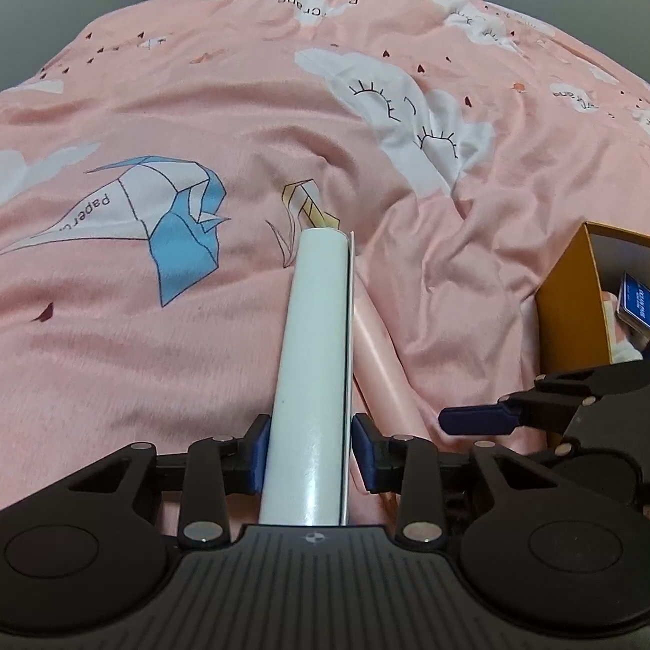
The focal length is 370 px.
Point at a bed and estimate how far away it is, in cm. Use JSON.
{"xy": [161, 350], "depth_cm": 14.2}
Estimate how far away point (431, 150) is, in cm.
33.0
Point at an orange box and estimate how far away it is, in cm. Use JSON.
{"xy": [572, 304], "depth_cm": 23.0}
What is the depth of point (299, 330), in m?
0.141
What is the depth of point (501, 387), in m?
0.254
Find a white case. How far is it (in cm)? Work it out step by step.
Position in the image: (312, 379)
Opposite edges: (277, 375), (351, 379)
Size in the image = sqrt((351 - 277)^2 + (379 - 375)^2) = 74 px
True size ≈ 2.7 cm
Depth = focal length * true size / size in the image = 370 * 2.7 / 74 = 13.5 cm
